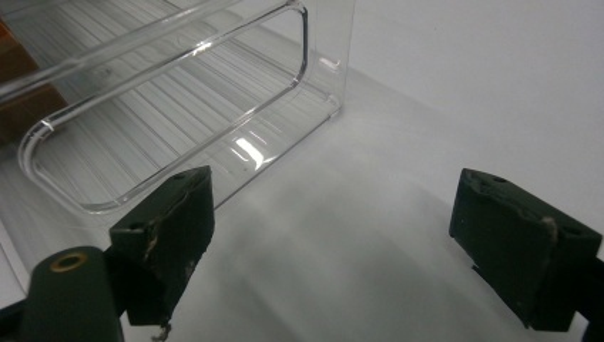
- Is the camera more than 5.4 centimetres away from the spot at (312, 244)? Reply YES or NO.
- YES
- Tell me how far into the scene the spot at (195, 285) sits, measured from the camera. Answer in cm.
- 11.2 centimetres
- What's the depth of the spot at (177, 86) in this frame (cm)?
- 18.0 centimetres
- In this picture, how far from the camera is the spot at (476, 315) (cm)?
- 10.4 centimetres
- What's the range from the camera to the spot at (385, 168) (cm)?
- 14.1 centimetres
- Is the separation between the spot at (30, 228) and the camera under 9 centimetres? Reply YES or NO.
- NO
